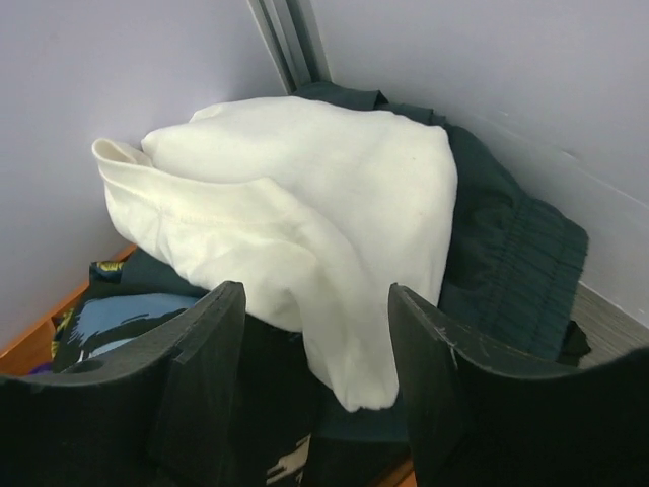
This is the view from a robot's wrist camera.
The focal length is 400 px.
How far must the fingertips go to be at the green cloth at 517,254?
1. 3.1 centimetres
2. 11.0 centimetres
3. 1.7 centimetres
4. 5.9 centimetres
2
